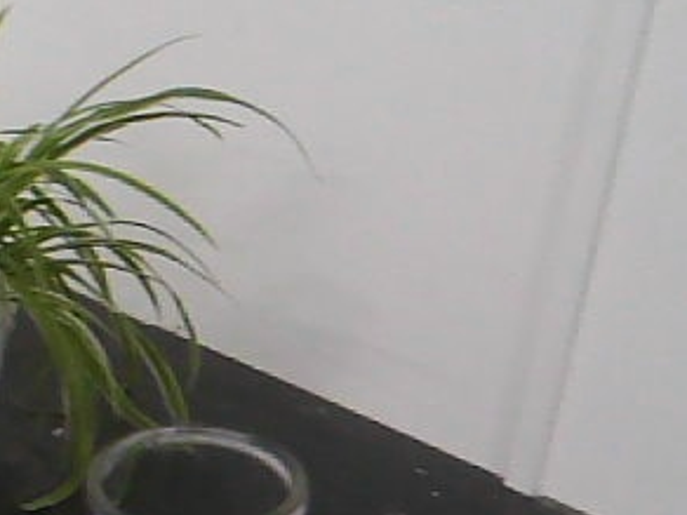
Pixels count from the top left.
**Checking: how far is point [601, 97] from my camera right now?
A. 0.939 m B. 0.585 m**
A

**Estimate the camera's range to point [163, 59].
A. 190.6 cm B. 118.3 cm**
B

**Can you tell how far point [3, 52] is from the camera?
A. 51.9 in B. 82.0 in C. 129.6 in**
A

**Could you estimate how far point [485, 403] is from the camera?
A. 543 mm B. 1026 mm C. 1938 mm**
B

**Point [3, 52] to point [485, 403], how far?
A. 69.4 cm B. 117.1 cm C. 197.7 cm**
A

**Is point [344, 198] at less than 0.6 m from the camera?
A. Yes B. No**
B

